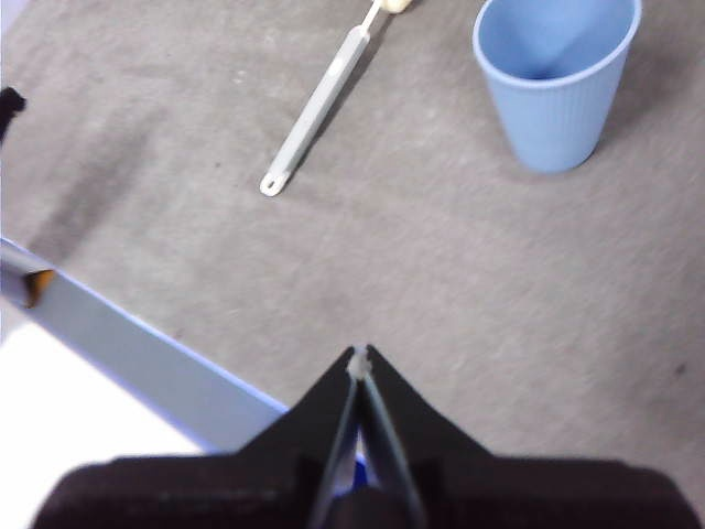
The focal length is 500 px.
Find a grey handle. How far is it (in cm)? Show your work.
Location: (294, 146)
Opposite edges: (266, 194), (364, 28)
Apparent size = sqrt((364 - 266)^2 + (194 - 28)^2) = 193 px
Actual size: about 16.7 cm
Depth = focal length * actual size / apparent size = 500 * 16.7 / 193 = 43.3 cm
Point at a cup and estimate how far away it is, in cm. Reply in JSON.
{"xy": [552, 55], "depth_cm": 32.4}
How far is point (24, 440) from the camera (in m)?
0.409
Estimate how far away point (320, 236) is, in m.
0.389
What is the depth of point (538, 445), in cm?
28.6
